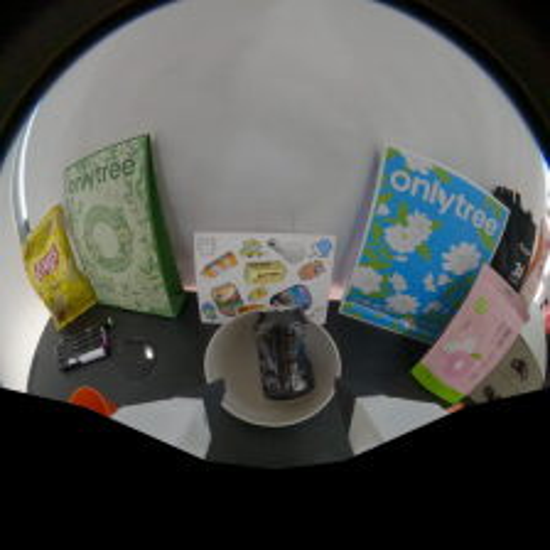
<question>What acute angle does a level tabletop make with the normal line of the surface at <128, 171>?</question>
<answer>7°</answer>
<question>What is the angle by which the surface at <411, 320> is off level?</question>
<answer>86°</answer>
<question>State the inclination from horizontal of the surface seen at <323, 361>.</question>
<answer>71°</answer>
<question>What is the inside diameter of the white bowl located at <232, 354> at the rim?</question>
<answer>13.9cm</answer>
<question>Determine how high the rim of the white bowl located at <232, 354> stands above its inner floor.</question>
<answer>6.3cm</answer>
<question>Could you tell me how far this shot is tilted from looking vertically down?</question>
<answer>50°</answer>
